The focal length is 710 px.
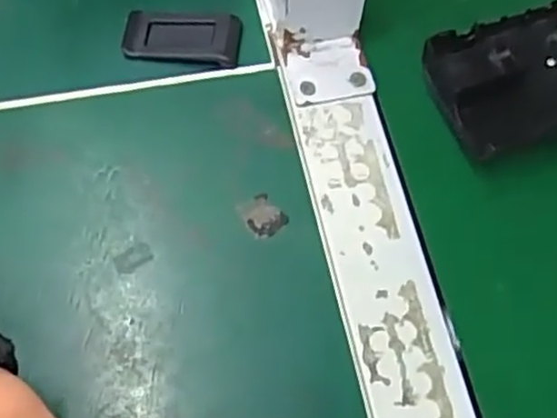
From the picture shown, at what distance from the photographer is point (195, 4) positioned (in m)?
0.36

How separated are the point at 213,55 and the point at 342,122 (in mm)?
69

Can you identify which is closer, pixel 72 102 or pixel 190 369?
pixel 190 369

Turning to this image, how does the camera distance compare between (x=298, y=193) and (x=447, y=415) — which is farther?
(x=298, y=193)

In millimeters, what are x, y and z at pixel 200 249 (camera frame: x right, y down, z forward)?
(-33, 17, 306)

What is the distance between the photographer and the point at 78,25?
354mm

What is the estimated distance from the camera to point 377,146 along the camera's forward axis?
0.33m

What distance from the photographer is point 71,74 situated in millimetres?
339

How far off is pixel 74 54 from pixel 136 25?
3.3cm

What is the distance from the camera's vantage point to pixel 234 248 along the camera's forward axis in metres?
0.31

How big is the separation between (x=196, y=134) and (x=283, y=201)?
52mm

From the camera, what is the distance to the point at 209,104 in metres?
0.34

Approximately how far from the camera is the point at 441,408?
279mm

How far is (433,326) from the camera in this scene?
0.963ft

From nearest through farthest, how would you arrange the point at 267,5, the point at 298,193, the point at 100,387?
the point at 100,387, the point at 298,193, the point at 267,5

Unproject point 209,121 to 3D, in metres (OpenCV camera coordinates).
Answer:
(-0.032, -0.041, 0.335)

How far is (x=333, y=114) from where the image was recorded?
0.34m

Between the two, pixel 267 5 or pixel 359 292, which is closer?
pixel 359 292

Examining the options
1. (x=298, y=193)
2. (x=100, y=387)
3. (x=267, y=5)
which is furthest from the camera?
(x=267, y=5)

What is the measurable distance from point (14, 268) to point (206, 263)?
81 mm

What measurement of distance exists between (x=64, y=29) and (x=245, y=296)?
0.538ft

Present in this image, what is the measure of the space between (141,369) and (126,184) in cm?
8.3

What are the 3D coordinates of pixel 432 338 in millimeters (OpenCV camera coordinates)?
(63, 53, 292)
